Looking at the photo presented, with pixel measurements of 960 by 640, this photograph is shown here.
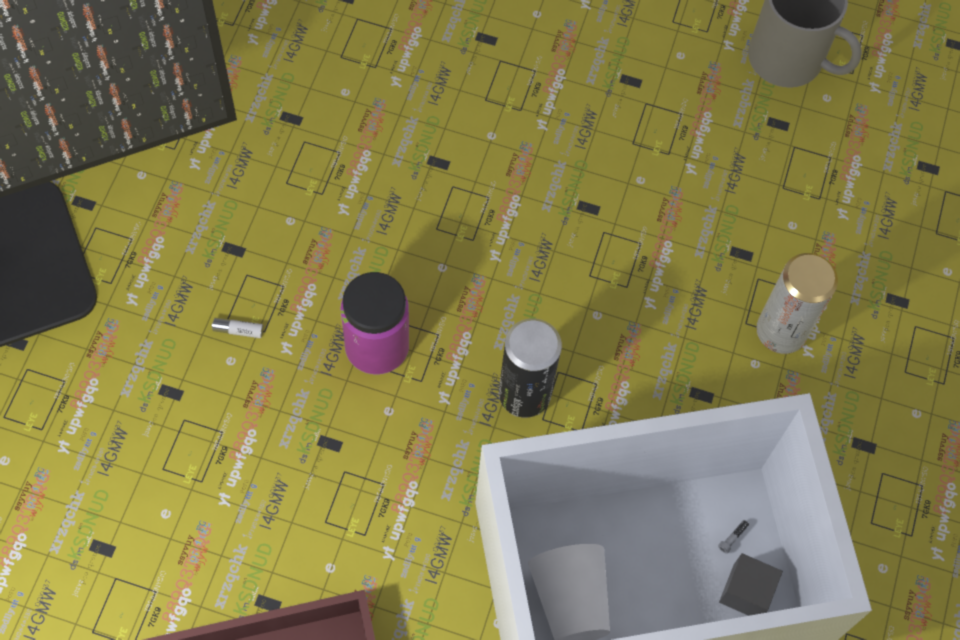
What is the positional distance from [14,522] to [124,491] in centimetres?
10.7

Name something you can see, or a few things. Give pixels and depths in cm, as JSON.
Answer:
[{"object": "mug", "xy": [799, 47], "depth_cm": 164.0}, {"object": "can", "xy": [529, 367], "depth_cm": 141.8}]

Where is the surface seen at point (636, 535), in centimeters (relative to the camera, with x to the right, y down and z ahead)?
(15.2, 21.0, 149.0)

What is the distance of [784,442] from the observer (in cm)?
143.1

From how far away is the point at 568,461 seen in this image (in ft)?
4.555

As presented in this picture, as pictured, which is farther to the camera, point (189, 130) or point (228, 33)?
point (228, 33)

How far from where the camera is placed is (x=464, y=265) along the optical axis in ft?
5.268

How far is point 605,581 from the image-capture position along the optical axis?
4.661ft

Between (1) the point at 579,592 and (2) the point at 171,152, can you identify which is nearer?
(1) the point at 579,592

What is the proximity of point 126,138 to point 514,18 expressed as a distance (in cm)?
49.7

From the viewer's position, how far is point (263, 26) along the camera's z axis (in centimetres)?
171.8

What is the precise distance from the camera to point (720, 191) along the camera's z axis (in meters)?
1.653

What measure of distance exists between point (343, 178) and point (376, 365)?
23.5cm

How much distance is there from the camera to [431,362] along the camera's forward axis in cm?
155.9

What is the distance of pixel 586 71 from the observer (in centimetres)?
171.0

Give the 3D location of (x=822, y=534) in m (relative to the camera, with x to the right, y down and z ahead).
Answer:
(0.304, 0.190, 1.358)

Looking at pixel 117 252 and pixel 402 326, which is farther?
pixel 117 252

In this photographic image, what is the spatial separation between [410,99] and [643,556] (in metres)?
0.566
